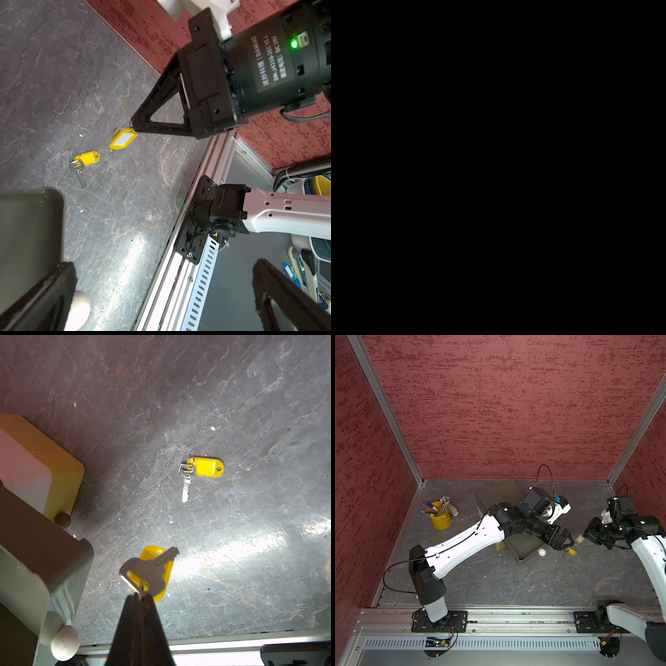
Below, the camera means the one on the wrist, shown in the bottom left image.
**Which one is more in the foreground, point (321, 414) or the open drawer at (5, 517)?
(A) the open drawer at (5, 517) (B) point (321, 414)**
A

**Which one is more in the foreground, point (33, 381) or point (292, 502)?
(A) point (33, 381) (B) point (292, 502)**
B

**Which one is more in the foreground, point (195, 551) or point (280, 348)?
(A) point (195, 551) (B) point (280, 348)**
B

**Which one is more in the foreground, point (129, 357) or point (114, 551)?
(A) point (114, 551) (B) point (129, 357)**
B

